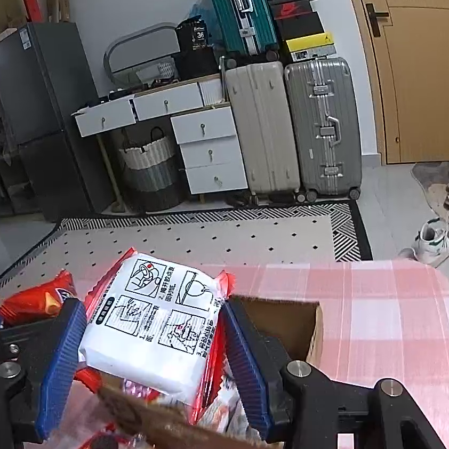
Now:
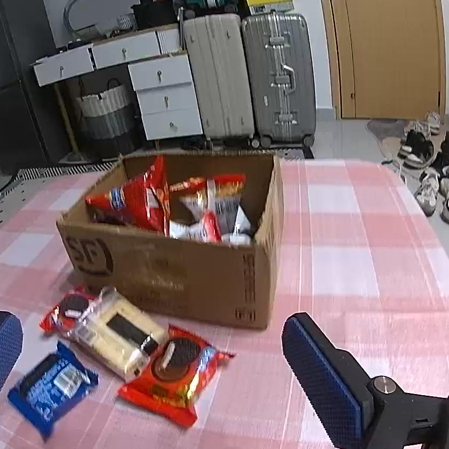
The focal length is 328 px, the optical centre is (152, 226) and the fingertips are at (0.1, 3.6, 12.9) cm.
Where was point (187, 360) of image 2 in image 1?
out of view
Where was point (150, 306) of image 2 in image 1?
out of view
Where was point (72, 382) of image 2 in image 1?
out of view
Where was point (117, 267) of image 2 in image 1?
[145, 422]
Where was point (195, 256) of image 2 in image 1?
[221, 439]
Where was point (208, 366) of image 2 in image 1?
out of view
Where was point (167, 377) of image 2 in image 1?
out of view
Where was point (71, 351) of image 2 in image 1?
out of view
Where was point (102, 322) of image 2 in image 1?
out of view
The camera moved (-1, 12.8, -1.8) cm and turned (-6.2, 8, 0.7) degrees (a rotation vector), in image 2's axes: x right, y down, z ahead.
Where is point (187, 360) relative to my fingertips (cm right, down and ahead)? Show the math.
Same point in image 1: out of view, so can't triangulate
Depth by eye ≈ 25.4 cm
Right of the camera ≈ 2.9 cm
Down from the camera ≈ 11.1 cm
From the fingertips = (right, down, depth) − fingertips = (2.9, 11.1, 25.4) − (0.1, 3.6, 12.9) = (2.8, 7.5, 12.5) cm
Between the fingers? no
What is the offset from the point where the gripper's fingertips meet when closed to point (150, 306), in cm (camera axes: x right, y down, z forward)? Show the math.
Same point in image 1: out of view, so can't triangulate
Depth by eye ≈ 33.8 cm
Right of the camera ≈ -0.2 cm
Down from the camera ≈ 8.5 cm
From the fingertips = (right, down, depth) − fingertips = (-0.2, 8.5, 33.8) − (0.1, 3.6, 12.9) = (-0.3, 4.9, 20.9) cm
Between the fingers? no
